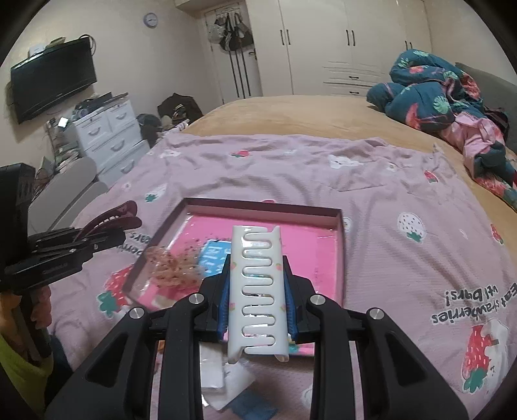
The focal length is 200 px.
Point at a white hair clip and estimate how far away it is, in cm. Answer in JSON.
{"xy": [257, 290], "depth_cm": 9.0}
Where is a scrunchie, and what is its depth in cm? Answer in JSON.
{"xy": [171, 266], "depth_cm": 26.8}
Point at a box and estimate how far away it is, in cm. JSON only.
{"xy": [339, 239], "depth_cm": 28.9}
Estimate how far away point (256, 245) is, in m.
0.110
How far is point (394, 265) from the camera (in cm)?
23.7
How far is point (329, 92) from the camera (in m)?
2.042
